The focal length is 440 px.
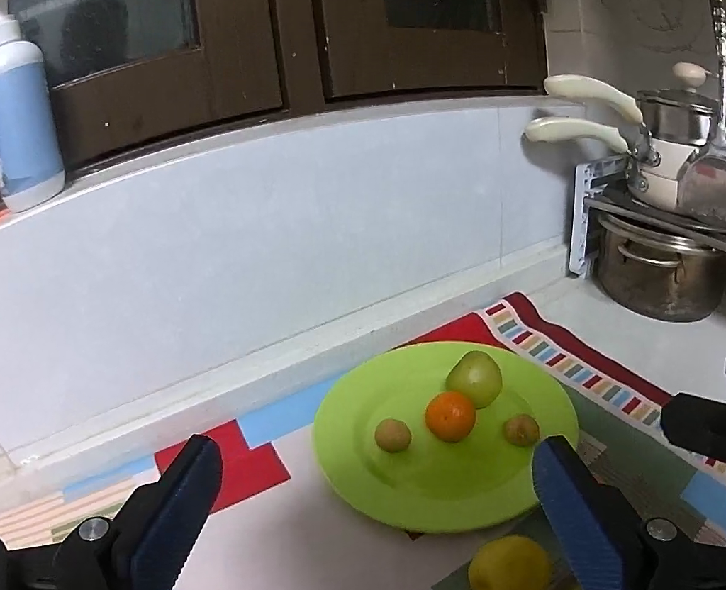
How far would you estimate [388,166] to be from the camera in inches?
15.75

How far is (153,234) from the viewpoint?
1.025ft

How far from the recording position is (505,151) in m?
0.468

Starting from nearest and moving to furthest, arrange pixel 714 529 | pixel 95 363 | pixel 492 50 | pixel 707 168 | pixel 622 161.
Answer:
pixel 714 529
pixel 95 363
pixel 707 168
pixel 492 50
pixel 622 161

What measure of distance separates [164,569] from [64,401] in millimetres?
330

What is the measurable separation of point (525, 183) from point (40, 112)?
517mm

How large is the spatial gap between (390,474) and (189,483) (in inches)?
10.04

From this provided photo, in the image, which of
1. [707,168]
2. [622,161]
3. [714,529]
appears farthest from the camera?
[622,161]

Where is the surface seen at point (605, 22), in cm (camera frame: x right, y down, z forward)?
(33.6, -39.3, 45.6)

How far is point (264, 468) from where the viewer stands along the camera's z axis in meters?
0.340

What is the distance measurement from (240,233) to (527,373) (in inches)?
11.28

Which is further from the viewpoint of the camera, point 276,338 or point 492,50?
point 492,50

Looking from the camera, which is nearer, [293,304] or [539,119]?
[293,304]

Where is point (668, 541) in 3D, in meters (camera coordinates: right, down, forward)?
(0.058, 0.046, 0.057)

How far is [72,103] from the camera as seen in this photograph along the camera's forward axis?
291 mm

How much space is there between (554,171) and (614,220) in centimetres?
10.7

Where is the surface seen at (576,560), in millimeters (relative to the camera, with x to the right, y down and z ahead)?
(46, 56, 72)

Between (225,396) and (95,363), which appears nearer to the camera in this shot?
(95,363)

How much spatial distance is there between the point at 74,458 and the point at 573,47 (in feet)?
2.527

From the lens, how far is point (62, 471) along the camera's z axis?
0.307 m

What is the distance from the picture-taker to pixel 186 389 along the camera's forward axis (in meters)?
0.369

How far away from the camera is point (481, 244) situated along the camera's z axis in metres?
0.500

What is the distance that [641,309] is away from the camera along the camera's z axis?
469mm
